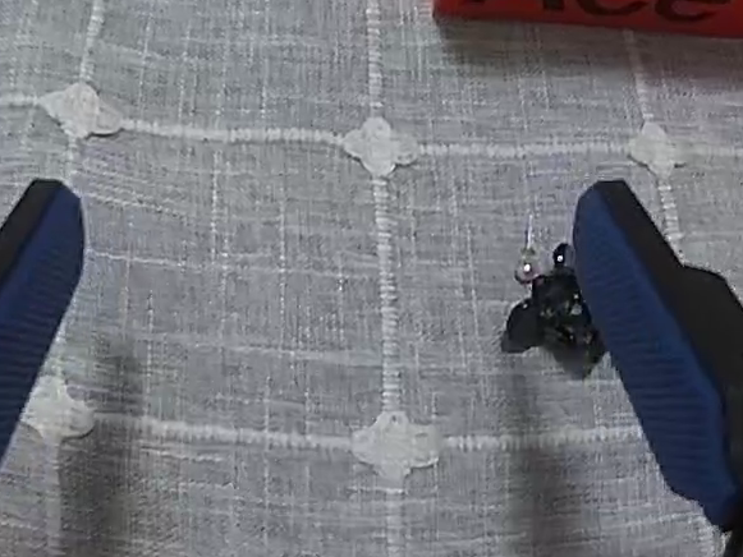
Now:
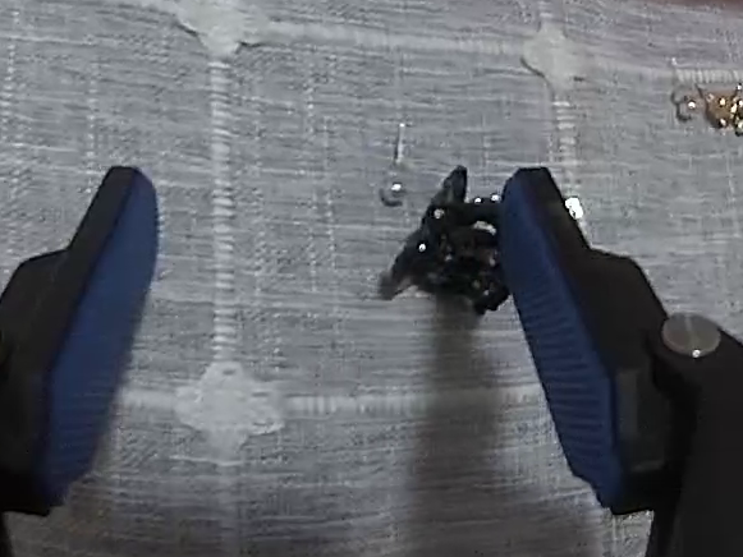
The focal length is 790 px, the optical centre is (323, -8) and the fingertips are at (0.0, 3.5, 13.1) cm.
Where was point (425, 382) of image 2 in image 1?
[555, 424]
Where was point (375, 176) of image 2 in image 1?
[510, 261]
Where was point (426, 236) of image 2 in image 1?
[550, 305]
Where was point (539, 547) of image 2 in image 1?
out of view
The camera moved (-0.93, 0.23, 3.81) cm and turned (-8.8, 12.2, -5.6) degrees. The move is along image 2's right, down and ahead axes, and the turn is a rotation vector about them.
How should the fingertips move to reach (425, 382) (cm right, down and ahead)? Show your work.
Match in image 1: (555, 424)
Lens distortion: too large to triangulate
Depth ≈ 12.6 cm
Right of the camera ≈ 1.8 cm
Down from the camera ≈ 6.9 cm
From the fingertips = (right, down, depth) - fingertips = (1.8, 6.9, 12.6) - (0.0, 3.5, 13.1) = (1.8, 3.4, -0.5) cm
Between the fingers? no
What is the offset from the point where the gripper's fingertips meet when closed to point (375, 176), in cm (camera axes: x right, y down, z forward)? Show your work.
Match in image 1: (510, 261)
Lens distortion: too large to triangulate
Depth ≈ 14.1 cm
Right of the camera = (x - centre x) · depth / focal length = (375 - 323) · 14.1 / 790 = 0.9 cm
Down from the camera = (y - centre y) · depth / focal length = (176 - (-8)) · 14.1 / 790 = 3.3 cm
From the fingertips = (right, down, depth) - fingertips = (0.9, 3.3, 14.1) - (0.0, 3.5, 13.1) = (0.9, -0.2, 1.0) cm
Between the fingers? maybe
